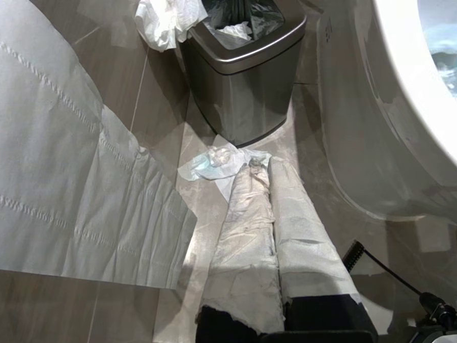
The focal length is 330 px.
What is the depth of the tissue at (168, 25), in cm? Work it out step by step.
Real size ~ 8.9 cm
Opposite edges: (136, 25), (194, 25)
Apparent size = 194 - 136 = 58 px
Distance from the camera = focal length * real size / apparent size = 330 * 8.9 / 58 = 50.6 cm
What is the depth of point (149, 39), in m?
0.519
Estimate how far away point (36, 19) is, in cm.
13.3
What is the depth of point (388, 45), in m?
0.350
